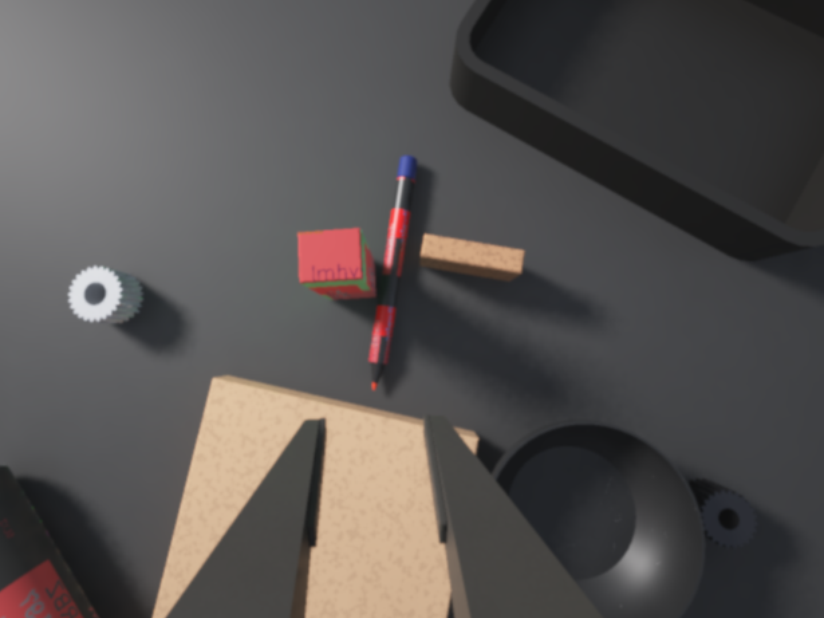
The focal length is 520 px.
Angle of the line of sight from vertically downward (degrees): 4°
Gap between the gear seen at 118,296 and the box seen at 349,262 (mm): 112 mm
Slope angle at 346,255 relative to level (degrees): 0°
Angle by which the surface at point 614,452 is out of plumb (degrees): 46°
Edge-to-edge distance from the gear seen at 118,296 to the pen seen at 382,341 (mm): 140 mm
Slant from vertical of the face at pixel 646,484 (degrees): 43°
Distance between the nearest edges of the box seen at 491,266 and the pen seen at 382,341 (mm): 10 mm
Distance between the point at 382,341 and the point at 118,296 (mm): 148 mm
